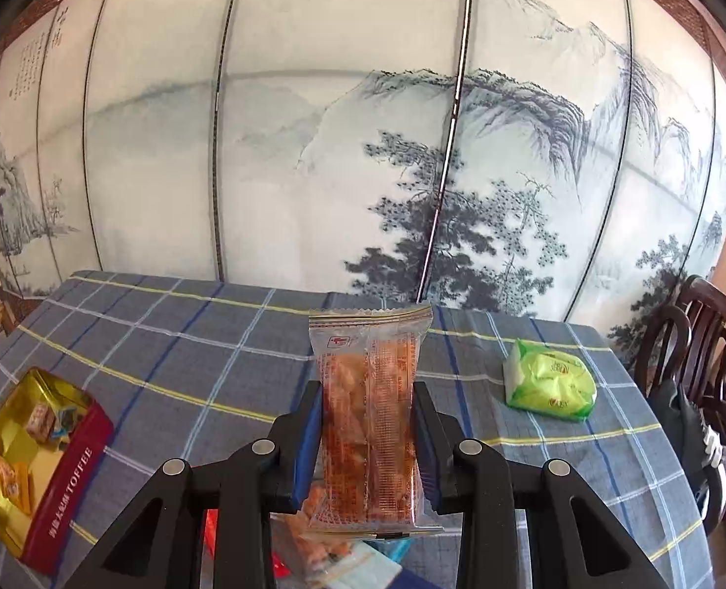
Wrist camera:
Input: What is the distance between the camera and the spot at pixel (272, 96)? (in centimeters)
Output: 50.4 centimeters
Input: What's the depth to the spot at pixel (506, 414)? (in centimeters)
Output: 34.2 centimeters
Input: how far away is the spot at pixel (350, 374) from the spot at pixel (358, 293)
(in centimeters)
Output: 60.3 centimeters
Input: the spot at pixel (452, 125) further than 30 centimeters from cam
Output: yes
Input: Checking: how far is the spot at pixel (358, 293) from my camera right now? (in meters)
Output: 0.719 meters
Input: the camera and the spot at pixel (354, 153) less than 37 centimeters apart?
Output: no
